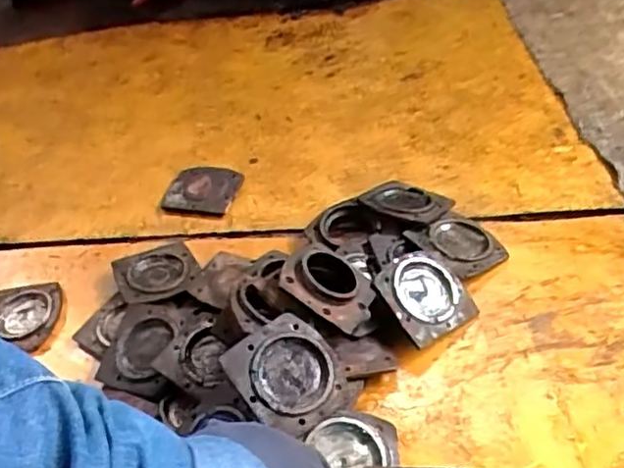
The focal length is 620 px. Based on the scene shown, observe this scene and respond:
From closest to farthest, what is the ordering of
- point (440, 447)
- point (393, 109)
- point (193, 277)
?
point (440, 447) → point (193, 277) → point (393, 109)

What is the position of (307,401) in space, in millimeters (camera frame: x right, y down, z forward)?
(-7, 258, 943)

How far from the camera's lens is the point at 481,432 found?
0.97 metres

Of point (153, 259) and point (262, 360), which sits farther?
point (153, 259)

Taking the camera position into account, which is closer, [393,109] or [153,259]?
[153,259]

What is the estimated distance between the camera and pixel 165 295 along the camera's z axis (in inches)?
53.03

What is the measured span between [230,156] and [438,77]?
2.893ft

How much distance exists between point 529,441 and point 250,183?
1.26 m

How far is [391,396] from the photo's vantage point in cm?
106.0

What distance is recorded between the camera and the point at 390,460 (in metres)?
0.90

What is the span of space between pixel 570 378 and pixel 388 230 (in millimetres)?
521

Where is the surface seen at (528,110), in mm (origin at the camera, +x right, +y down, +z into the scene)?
(664, -379, 1938)

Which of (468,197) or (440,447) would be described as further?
(468,197)

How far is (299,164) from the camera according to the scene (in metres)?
2.10

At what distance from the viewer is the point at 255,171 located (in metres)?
2.10

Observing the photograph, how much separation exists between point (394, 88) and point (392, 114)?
19.71 inches

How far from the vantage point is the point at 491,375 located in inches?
41.96

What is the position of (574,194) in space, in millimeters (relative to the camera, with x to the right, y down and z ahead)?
(605, -90, 1452)

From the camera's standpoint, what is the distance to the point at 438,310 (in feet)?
3.82

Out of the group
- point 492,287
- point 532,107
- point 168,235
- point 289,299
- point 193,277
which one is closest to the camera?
point 289,299

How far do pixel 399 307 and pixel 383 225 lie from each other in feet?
1.06

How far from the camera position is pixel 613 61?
1996 mm

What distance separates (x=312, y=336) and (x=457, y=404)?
26.7cm
